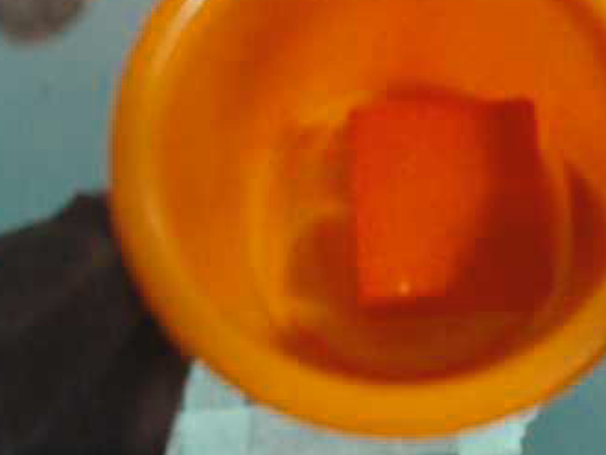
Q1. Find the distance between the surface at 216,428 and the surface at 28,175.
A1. 6.5 cm

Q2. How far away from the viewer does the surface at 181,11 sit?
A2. 12.0 cm

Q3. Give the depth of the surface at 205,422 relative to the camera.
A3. 23.5 cm

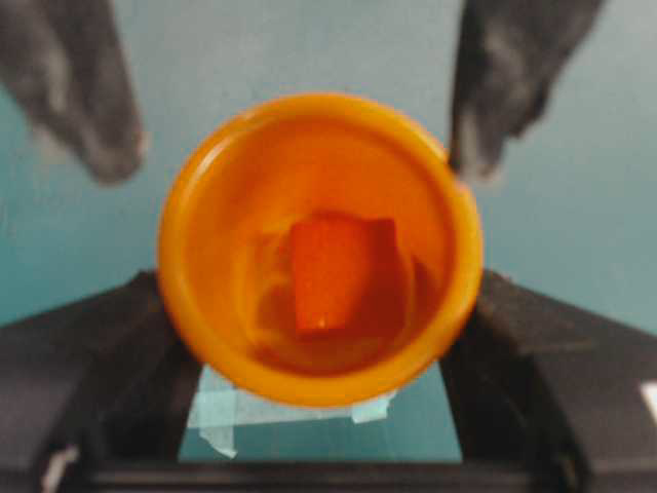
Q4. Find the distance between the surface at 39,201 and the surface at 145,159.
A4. 4.4 cm

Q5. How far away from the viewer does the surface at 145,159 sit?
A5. 25.2 cm

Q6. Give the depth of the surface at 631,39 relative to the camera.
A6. 24.7 cm

